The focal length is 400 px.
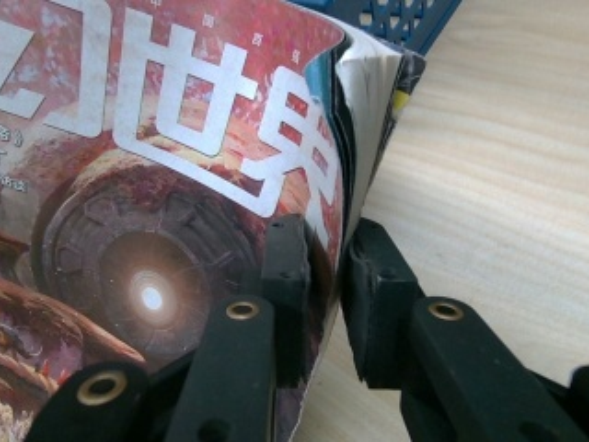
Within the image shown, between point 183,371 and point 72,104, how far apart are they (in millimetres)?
93

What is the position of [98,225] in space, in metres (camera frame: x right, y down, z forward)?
(-0.067, 0.002, 0.135)

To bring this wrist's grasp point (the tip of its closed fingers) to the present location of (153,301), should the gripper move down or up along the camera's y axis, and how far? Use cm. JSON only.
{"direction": "down", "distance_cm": 2.2}

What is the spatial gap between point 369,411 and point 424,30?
0.717ft

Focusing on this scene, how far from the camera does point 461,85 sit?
0.793 ft

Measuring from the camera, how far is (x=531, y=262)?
18.0cm

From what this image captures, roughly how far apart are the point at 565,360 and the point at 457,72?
17.2 cm

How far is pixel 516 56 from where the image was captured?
9.48 inches

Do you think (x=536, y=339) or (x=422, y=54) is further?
(x=422, y=54)

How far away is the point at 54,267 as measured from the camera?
145 mm

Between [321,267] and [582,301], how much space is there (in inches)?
5.35

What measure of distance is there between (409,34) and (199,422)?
0.243 metres

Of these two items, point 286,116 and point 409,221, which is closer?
point 286,116

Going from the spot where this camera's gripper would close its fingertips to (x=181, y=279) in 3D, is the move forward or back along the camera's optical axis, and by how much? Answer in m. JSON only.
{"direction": "forward", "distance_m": 0.024}

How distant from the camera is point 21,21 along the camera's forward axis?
106mm

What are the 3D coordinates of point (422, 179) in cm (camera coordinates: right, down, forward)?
(6.9, -2.2, 21.8)

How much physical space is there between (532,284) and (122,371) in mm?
175

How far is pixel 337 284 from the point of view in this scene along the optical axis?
0.092 meters

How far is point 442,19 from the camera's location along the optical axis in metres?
0.264

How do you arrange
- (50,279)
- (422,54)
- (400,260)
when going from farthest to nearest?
1. (422,54)
2. (50,279)
3. (400,260)

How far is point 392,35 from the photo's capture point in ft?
0.723

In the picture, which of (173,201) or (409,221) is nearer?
(173,201)

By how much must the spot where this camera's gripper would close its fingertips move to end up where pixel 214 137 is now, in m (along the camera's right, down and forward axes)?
(-0.030, -0.031, 0.005)

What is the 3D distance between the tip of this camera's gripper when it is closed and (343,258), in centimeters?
2.3

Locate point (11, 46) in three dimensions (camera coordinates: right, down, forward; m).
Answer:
(-0.080, -0.049, 0.111)

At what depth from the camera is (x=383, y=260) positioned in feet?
0.265

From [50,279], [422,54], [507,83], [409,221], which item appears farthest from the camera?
[422,54]
